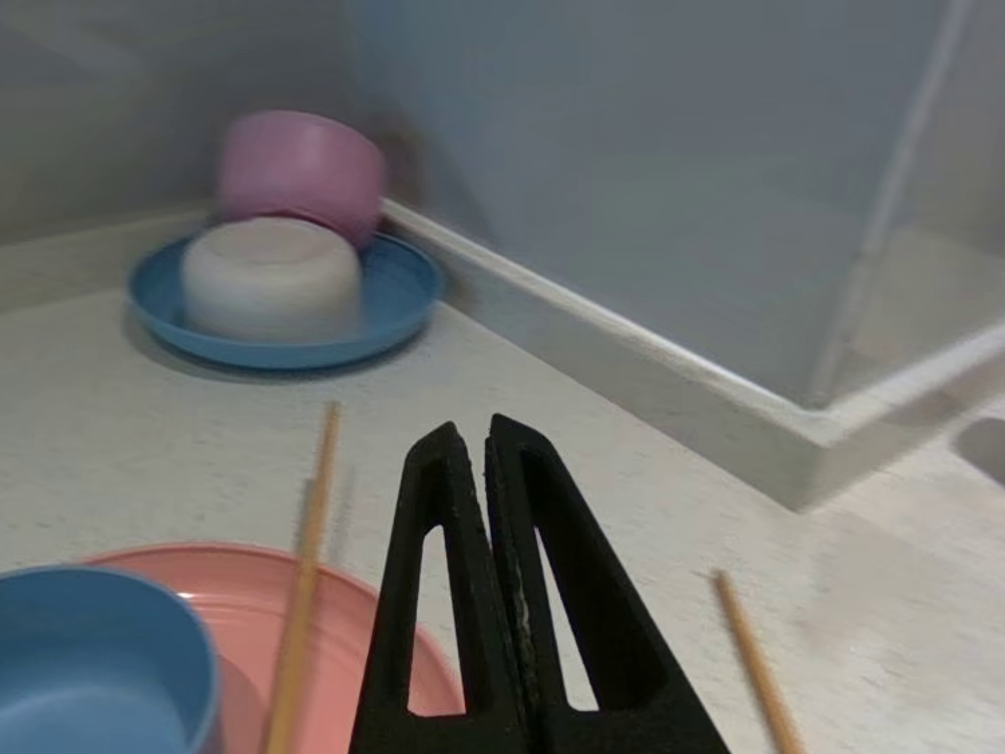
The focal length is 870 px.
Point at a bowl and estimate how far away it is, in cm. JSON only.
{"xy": [303, 165], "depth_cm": 53.6}
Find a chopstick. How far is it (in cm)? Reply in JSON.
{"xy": [291, 654], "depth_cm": 30.7}
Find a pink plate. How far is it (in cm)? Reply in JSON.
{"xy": [225, 577], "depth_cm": 33.7}
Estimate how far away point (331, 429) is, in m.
0.450
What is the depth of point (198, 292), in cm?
50.5
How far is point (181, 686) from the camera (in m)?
0.287
